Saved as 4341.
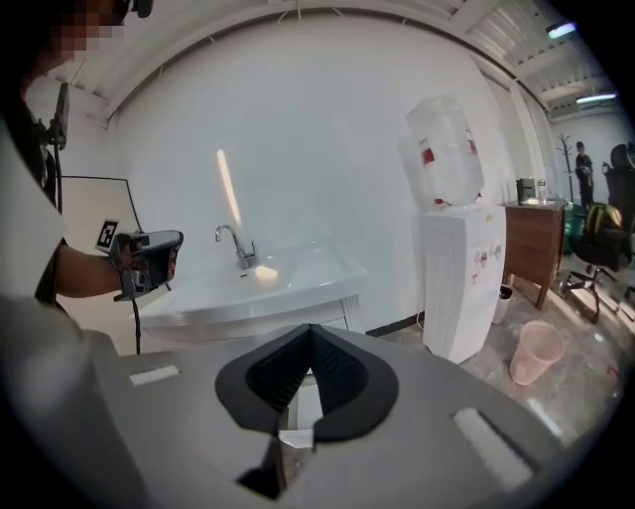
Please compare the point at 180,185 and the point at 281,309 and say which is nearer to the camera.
the point at 281,309

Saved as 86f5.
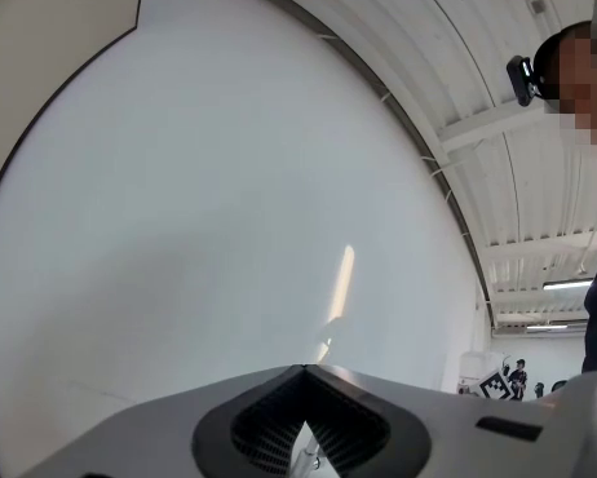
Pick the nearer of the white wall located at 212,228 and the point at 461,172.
the white wall located at 212,228

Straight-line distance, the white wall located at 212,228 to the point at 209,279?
approximately 113 millimeters

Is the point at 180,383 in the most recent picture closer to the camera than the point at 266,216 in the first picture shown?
yep

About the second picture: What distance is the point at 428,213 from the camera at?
approximately 1300 millimeters

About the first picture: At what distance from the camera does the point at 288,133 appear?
approximately 728 millimeters

